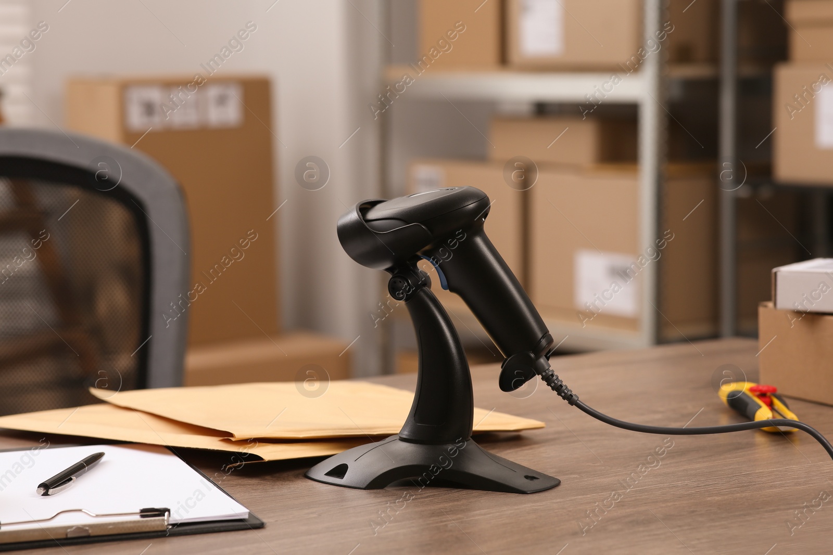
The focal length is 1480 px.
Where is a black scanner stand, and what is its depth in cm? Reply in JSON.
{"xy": [431, 418], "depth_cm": 97.5}
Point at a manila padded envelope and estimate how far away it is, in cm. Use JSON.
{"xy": [293, 409], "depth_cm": 110.3}
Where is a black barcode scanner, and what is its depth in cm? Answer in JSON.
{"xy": [455, 266], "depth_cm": 95.3}
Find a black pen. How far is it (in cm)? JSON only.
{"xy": [68, 475], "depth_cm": 96.3}
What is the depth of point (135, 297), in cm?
140.8
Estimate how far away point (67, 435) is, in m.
1.078
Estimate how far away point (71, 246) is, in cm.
140.8
